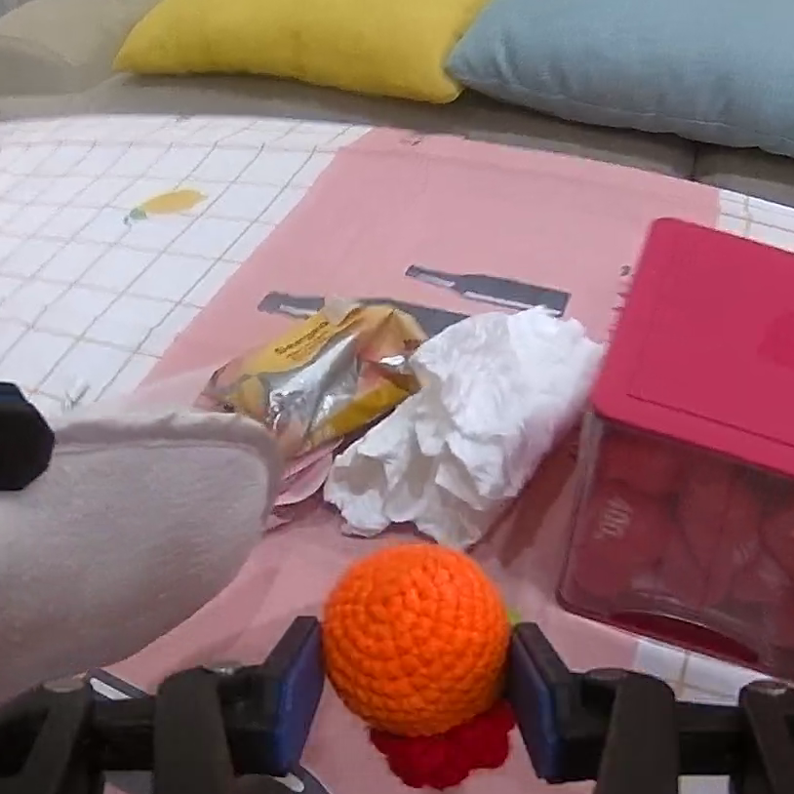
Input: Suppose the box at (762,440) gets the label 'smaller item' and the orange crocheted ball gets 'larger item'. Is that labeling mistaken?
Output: yes
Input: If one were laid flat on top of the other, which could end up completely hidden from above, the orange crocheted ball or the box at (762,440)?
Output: the orange crocheted ball
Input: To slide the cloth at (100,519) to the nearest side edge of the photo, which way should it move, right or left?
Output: left
